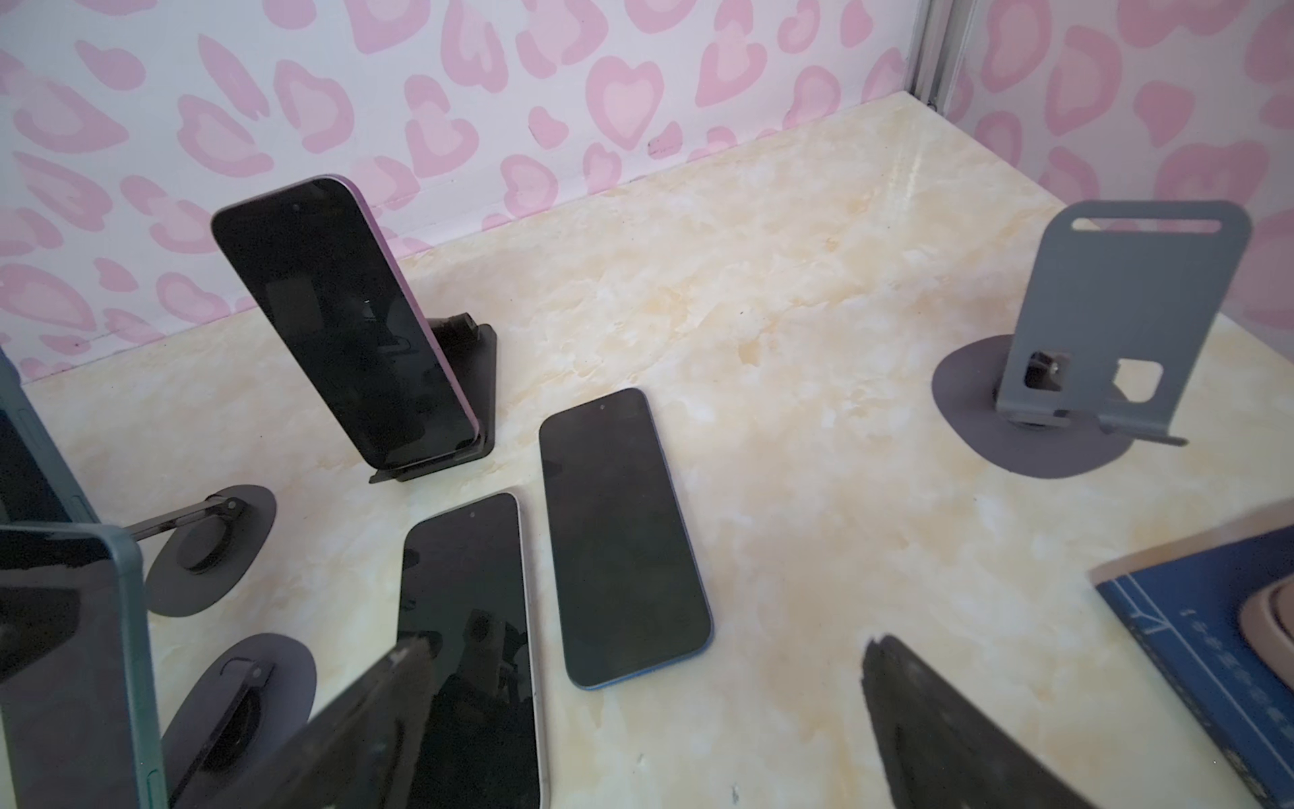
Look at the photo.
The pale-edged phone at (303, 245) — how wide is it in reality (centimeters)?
In reality, the pale-edged phone at (303, 245) is 7.3 centimeters wide.
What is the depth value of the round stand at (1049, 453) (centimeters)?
From the lens, the round stand at (1049, 453) is about 22.3 centimeters away.
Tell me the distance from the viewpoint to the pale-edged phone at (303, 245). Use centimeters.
The distance from the camera to the pale-edged phone at (303, 245) is 21.7 centimeters.
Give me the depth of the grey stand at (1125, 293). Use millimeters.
Relative to the camera, the grey stand at (1125, 293) sits at a depth of 174 millimeters.
